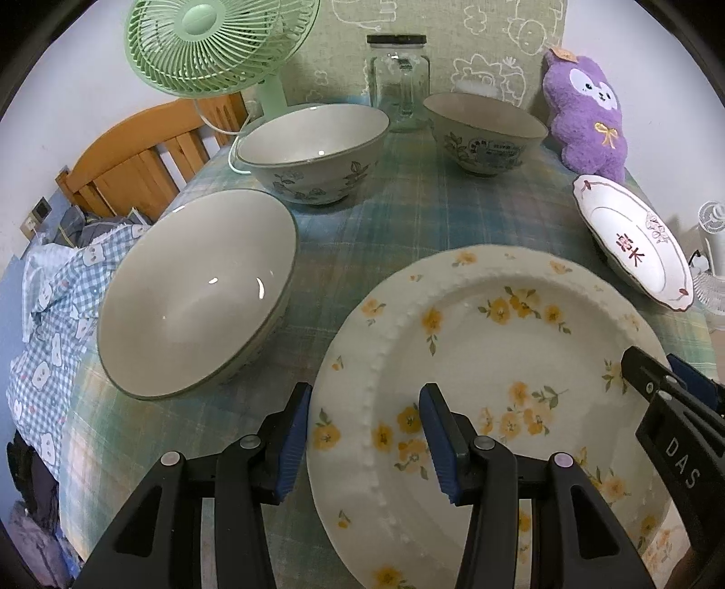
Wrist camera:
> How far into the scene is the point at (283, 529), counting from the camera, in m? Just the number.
0.113
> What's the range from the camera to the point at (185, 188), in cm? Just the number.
29.2
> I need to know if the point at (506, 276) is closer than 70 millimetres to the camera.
No.
